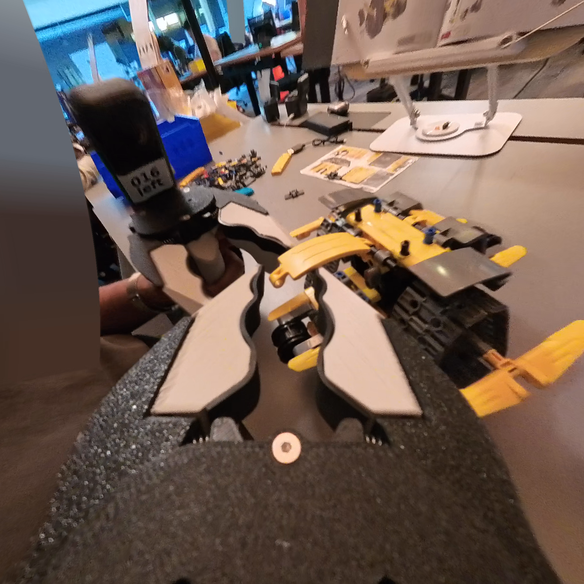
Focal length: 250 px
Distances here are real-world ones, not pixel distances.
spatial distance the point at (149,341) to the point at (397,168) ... 477 millimeters
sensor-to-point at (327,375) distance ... 72 millimeters
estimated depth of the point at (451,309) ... 131 millimeters
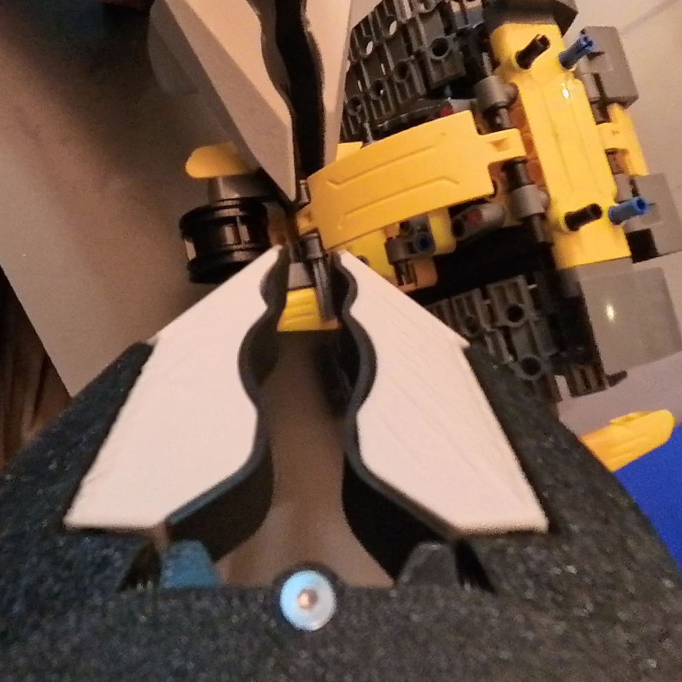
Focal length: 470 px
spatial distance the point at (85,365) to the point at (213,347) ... 128 millimeters
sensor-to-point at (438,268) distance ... 157 millimeters
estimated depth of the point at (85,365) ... 193 millimeters
